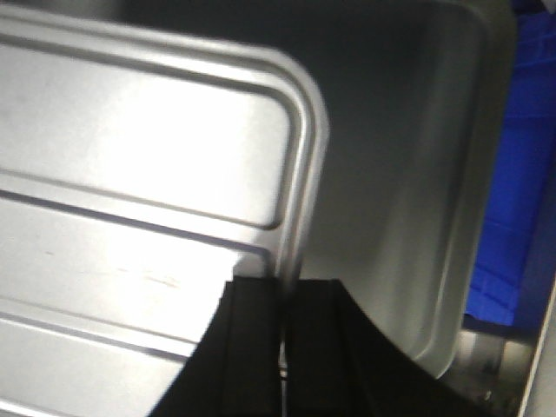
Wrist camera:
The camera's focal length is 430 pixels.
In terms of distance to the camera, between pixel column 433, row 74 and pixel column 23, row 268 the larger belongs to pixel column 433, row 74.
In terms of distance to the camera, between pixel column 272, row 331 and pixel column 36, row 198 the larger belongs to pixel column 36, row 198.
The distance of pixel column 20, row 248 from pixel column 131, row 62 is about 66 millimetres.
